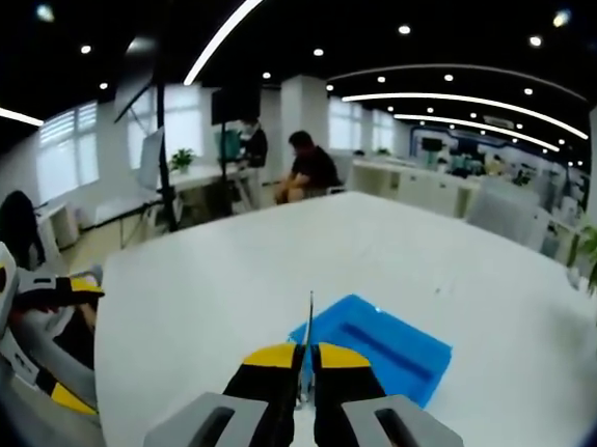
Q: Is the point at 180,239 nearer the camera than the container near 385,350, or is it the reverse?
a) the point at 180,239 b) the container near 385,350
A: b) the container near 385,350
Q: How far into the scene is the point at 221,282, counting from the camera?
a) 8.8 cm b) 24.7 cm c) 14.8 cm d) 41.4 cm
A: d) 41.4 cm
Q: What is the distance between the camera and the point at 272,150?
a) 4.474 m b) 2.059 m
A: a) 4.474 m
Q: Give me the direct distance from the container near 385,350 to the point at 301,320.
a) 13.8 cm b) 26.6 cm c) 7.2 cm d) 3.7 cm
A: a) 13.8 cm
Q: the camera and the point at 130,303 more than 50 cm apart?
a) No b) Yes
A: a) No
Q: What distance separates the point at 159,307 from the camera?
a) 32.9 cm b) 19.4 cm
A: a) 32.9 cm
